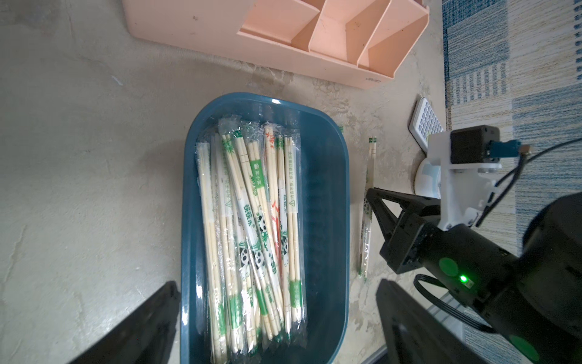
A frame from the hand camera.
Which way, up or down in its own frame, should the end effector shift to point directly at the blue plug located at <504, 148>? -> For pointing at the blue plug located at <504, 148>, the required vertical shift in the gripper's frame is up.
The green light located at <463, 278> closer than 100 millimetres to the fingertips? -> No.
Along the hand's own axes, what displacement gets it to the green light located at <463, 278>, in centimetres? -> Go 16.3 centimetres right, 7.0 centimetres down and 6.2 centimetres forward.
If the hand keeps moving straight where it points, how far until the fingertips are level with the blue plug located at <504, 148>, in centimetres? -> Still 11.1 centimetres.
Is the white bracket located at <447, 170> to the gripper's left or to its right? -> From what I can see, right.
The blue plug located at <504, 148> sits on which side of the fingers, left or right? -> I'm going with right.
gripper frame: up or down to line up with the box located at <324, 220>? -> In the gripper frame, the vertical direction toward the box located at <324, 220> is down.
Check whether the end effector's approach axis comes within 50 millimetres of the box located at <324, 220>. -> No.
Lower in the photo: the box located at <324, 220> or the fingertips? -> The fingertips are lower in the photo.
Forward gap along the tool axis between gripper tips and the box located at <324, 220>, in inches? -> 5.2 inches forward.
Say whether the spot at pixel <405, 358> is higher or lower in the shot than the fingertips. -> In the shot, the spot at pixel <405, 358> appears lower than the fingertips.
